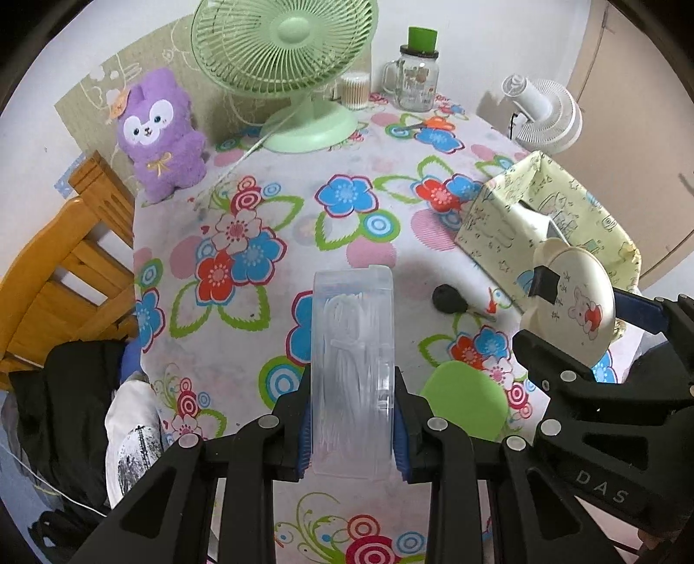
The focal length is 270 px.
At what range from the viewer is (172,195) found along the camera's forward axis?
35.4cm

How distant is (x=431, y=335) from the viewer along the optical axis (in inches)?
9.89

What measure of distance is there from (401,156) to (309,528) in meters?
0.482

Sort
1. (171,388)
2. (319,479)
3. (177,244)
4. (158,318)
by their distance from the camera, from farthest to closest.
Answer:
(177,244) → (158,318) → (171,388) → (319,479)

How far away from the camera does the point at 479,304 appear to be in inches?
10.30

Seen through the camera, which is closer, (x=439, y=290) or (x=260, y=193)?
(x=439, y=290)

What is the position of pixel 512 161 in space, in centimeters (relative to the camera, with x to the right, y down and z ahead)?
(29.1, -25.4, 36.3)

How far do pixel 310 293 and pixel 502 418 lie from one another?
0.232 m

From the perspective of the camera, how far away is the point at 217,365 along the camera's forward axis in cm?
24.4

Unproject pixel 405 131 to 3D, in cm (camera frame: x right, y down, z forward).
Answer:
(9.8, -30.2, 39.1)

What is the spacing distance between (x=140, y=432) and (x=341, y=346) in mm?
486

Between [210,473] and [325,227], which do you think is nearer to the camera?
[210,473]

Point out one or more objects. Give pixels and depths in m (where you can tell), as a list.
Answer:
- flowered tablecloth (260,182): 0.345 m
- black key (451,300): 0.262 m
- clear floss-pick case (352,347)

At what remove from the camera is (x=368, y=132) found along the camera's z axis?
1.267 ft

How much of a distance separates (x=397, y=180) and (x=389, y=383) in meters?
0.320

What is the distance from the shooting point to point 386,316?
0.093 m

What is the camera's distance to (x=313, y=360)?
0.094 m

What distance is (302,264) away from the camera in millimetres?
287
